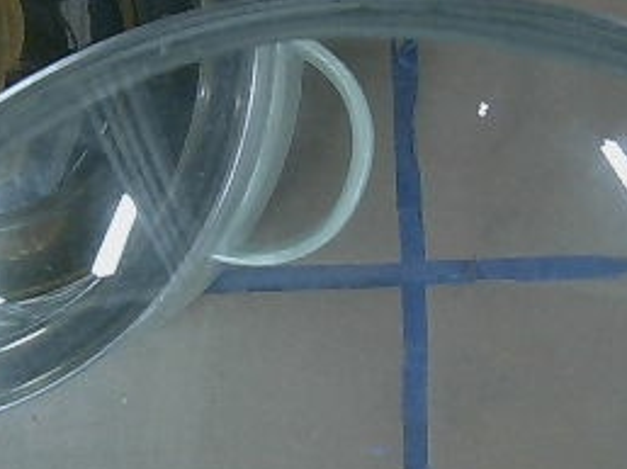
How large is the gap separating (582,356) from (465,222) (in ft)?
0.240

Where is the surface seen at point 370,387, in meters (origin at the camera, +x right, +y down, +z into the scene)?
(0.024, 0.064, 0.467)

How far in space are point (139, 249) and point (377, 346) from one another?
149mm

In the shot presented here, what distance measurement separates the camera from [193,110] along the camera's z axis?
1.107 ft

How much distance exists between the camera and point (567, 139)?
453 millimetres

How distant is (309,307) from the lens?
0.465m

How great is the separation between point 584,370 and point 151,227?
0.678 feet

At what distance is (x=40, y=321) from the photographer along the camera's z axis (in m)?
0.353

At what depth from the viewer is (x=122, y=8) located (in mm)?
420

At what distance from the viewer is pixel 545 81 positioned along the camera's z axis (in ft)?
1.479

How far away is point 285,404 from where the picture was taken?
0.470 m

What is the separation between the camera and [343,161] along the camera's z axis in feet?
1.498

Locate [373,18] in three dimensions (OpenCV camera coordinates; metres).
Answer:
(0.010, -0.037, 0.195)

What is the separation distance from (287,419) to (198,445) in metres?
0.040

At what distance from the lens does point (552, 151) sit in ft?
1.488

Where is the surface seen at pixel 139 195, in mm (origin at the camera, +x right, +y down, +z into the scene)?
(-53, -12, 346)

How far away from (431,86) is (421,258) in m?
0.069

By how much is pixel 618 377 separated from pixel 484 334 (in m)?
0.058
